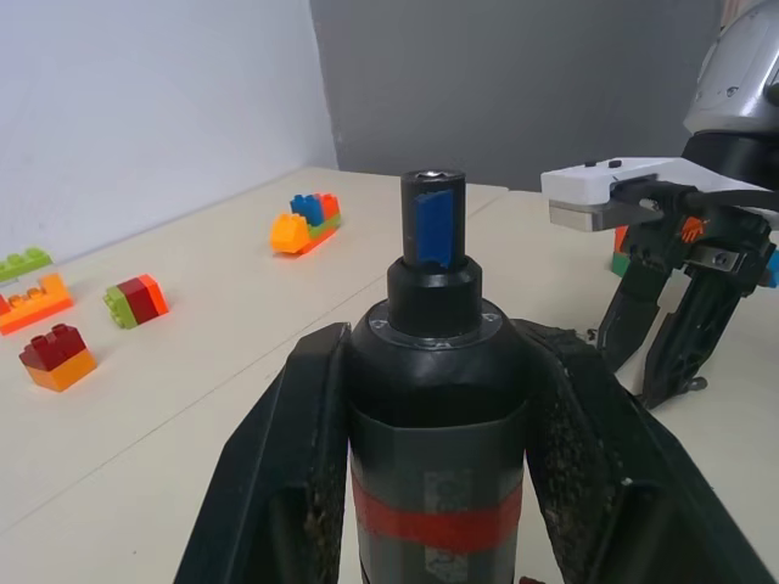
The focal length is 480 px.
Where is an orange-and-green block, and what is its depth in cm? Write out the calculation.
Location: (298, 230)
Edge pixels: (305, 196), (305, 252)
Size in pixels = 252 - 196 = 56 px
Actual size: about 6.2 cm
Distance = focal length * actual size / size in pixels = 480 * 6.2 / 56 = 53.1 cm
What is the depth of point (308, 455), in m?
0.061
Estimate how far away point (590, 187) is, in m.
0.205
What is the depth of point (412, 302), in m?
0.078
